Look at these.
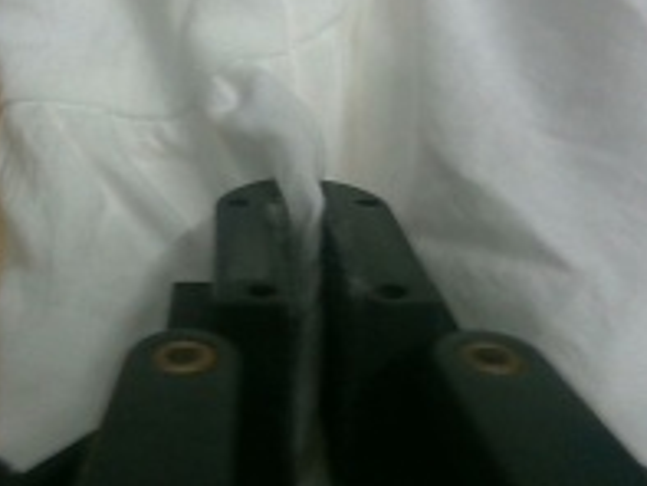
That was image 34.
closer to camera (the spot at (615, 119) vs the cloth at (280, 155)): The cloth at (280, 155).
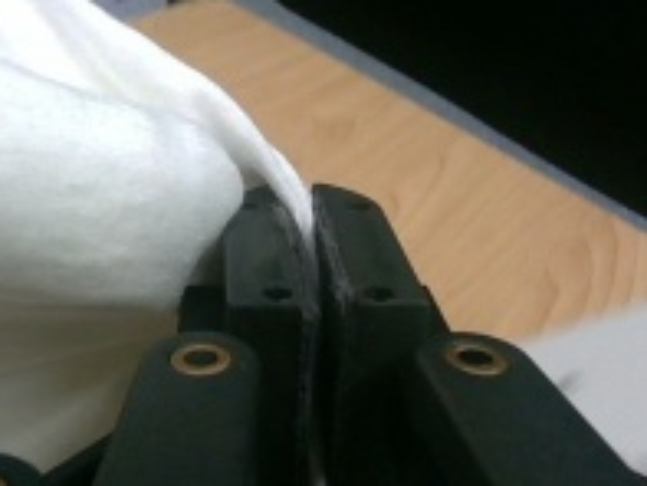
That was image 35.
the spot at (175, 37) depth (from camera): 52.4 cm.
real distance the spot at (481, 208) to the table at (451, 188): 2.2 cm.
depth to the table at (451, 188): 46.5 cm.
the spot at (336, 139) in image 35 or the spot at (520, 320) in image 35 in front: The spot at (520, 320) in image 35.
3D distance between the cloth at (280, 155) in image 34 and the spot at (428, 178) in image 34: 2.9 cm.
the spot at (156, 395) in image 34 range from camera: 6.7 cm.
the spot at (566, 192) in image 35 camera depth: 49.1 cm.
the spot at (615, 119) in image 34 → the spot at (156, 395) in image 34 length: 10.3 cm.
